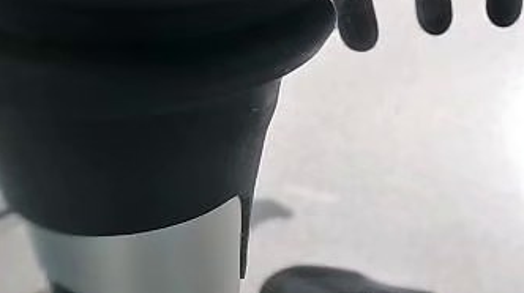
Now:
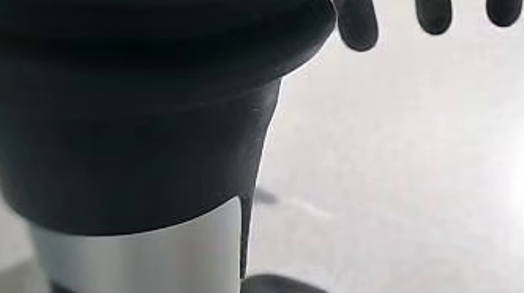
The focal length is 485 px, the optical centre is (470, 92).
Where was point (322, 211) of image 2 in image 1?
[340, 194]
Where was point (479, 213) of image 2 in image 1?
[500, 169]
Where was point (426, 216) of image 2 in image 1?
[448, 181]
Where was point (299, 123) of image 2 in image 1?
[299, 109]
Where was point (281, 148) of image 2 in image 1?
[286, 137]
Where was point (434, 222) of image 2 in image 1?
[457, 186]
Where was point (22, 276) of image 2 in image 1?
out of view
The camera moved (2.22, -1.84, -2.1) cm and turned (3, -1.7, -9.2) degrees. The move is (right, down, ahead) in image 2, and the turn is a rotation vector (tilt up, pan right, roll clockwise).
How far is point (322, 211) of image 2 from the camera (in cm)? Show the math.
In image 1: (340, 194)
Lens distortion: small
Corrected for the turn = (340, 194) rotated by (-3, 1.7, 9.2) degrees = (337, 199)
Shift in x = 337 - 322 = 15 px
Pixels from centre = 337 - 470 = -133 px
Depth = (focal length * move right - pixels from centre * move ahead) / shift = (485 * 2.22 - (-133) * (-2.1)) / 15 = (1076.7 - 279.3) / 15 = 797.4 / 15 = 53.2 cm
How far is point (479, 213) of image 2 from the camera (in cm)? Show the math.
In image 1: (500, 169)
Lens distortion: small
Corrected for the turn = (500, 169) rotated by (-3, 1.7, 9.2) degrees = (500, 200)
Shift in x = 500 - 479 = 21 px
Pixels from centre = 500 - 470 = 30 px
Depth = (focal length * move right - pixels from centre * move ahead) / shift = (485 * 2.22 - 30 * (-2.1)) / 21 = (1076.7 - (-63)) / 21 = 1139.7 / 21 = 54.3 cm
